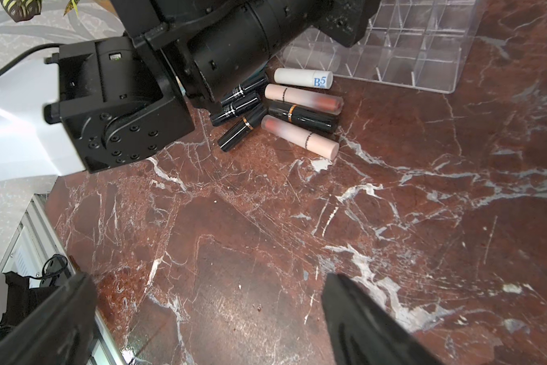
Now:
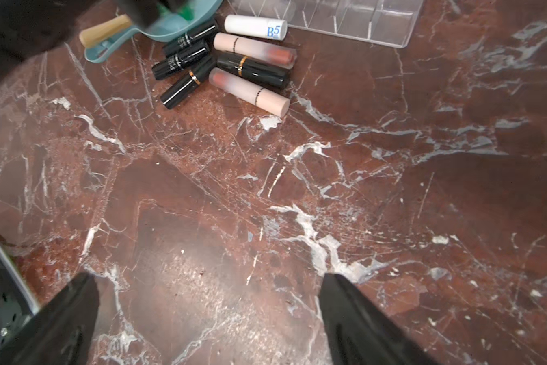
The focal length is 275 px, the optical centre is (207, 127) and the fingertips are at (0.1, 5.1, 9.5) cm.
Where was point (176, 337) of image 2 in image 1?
out of view
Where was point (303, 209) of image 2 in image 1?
[358, 250]
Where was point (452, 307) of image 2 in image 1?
[534, 364]
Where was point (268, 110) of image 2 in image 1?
[318, 153]
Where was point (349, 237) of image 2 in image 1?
[408, 281]
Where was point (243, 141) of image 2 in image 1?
[295, 182]
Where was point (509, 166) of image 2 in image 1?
out of view
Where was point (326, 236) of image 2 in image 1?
[384, 278]
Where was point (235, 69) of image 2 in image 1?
[285, 116]
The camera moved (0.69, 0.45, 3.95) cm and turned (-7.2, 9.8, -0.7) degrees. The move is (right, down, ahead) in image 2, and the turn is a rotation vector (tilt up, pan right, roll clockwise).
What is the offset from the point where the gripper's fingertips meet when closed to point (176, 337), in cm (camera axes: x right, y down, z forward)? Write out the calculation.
Same point in image 1: out of view, so can't triangulate
Depth by eye ≈ 27.8 cm
Right of the camera ≈ -3.1 cm
Down from the camera ≈ 19.8 cm
Offset = (right, down, depth) - fingertips = (-3.1, 19.8, 27.8) - (0.1, 5.1, 9.5) = (-3.2, 14.7, 18.3) cm
Between the fingers? no
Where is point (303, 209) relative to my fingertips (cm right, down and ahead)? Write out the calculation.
Same point in image 1: (358, 250)
Lens distortion: small
With the camera's turn undone = (358, 250) rotated by (7.2, -9.8, 0.7) degrees = (295, 205)
Shift in x = 295 - 303 = -8 px, too small to triangulate
Depth by eye ≈ 25.0 cm
Right of the camera ≈ 8.8 cm
Down from the camera ≈ 7.0 cm
Offset = (right, down, depth) - fingertips = (8.8, 7.0, 25.0) - (0.1, 5.1, 9.5) = (8.7, 1.9, 15.5) cm
Between the fingers? no
